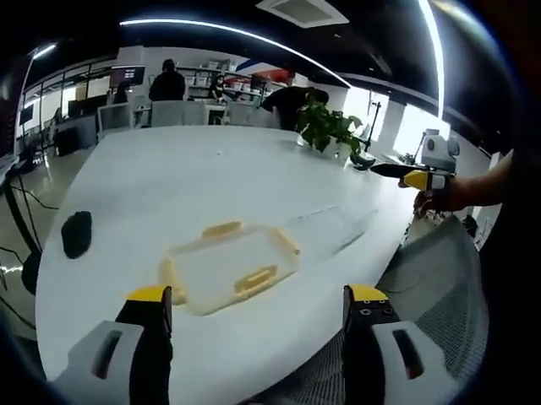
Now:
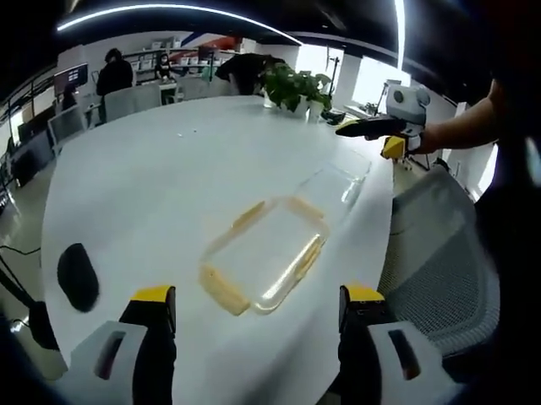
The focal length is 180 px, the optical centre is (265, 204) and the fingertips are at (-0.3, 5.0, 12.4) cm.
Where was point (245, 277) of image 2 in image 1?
[194, 279]
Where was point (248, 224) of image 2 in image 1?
[219, 240]
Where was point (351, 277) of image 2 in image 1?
[301, 312]
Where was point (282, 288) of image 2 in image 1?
[220, 299]
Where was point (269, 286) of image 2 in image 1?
[209, 293]
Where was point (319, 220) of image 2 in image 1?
[293, 255]
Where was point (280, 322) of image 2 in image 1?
[212, 328]
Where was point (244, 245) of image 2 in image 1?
[207, 255]
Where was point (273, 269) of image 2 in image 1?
[221, 282]
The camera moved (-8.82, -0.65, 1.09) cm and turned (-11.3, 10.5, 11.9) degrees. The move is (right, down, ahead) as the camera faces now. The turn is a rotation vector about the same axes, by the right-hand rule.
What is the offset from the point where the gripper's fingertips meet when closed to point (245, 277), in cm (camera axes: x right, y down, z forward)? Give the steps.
In image 1: (194, 279)
Lens distortion: too large to triangulate
Depth ≈ 19.6 cm
Right of the camera ≈ -2.3 cm
Down from the camera ≈ 8.4 cm
From the fingertips = (right, down, depth) - fingertips = (-2.3, 8.4, 19.6) - (-0.3, 5.0, 12.4) = (-2.0, 3.4, 7.2) cm
Between the fingers? no
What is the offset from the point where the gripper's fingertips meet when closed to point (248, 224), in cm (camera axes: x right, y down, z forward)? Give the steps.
In image 1: (219, 240)
Lens distortion: small
Without the rotation = (219, 240) rotated by (11.3, -10.5, -11.9) degrees = (189, 218)
Shift in x = 189 - 248 = -59 px
Pixels from centre = 189 - 265 = -76 px
Depth = (focal length · move right - pixels from centre · move ahead) / shift = (180 · (-8.82) - (-76) · 1.09) / (-59) = (-1587.6 - (-82.84)) / (-59) = -1504.76 / (-59) = 25.5 cm
Right of the camera = (x - centre x) · depth / focal length = (248 - 265) · 25.5 / 180 = -2.4 cm
Down from the camera = (y - centre y) · depth / focal length = (224 - 204) · 25.5 / 180 = 2.8 cm
From the fingertips = (right, down, depth) - fingertips = (-2.4, 2.8, 25.5) - (-0.3, 5.0, 12.4) = (-2.1, -2.2, 13.1) cm
Between the fingers? no
